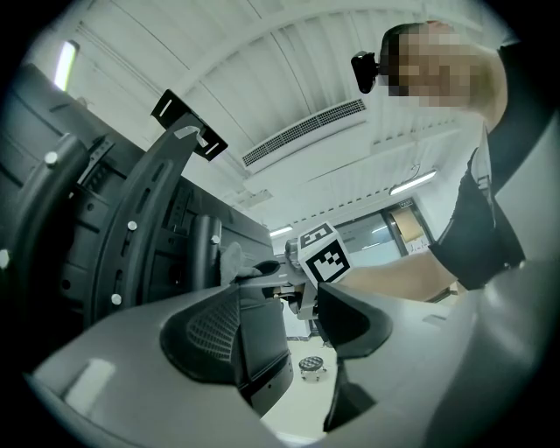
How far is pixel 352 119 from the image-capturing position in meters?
1.011

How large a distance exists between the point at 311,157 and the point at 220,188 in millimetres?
1499

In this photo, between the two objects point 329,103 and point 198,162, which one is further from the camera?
point 198,162

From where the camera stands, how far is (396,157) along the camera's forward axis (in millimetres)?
1803

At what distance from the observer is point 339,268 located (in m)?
0.166

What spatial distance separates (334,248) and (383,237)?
383.8 cm

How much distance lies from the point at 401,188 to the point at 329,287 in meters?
2.991

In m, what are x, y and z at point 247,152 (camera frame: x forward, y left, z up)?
(1.329, 0.354, 0.754)

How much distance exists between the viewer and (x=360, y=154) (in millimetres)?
1400

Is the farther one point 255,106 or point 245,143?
point 245,143

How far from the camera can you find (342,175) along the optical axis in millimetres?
2179

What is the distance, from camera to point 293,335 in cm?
261.3

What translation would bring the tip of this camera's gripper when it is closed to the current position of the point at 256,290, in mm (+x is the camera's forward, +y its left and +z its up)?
(71, 41, -48)

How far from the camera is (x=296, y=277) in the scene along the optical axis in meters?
0.174

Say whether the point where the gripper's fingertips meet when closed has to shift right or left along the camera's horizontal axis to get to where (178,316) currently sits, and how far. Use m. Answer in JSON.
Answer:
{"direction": "left", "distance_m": 0.049}

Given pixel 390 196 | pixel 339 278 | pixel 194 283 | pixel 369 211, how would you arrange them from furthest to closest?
pixel 369 211, pixel 390 196, pixel 339 278, pixel 194 283

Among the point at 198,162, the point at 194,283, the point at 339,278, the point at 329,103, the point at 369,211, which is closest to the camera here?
the point at 194,283

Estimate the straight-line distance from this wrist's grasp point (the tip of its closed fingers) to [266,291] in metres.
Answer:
0.091

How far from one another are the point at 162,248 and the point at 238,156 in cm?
172.5

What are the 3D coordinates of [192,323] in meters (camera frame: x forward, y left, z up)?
(0.042, 0.037, -0.044)

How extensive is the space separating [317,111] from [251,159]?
917mm

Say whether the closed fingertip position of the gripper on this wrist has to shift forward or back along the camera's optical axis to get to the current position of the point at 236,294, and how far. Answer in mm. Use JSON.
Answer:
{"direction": "back", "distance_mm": 23}

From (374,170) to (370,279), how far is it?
2.756 m

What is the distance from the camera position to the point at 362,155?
1.416 m

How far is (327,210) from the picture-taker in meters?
3.301

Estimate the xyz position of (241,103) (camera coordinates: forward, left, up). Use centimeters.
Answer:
(101.9, 37.9, 116.3)
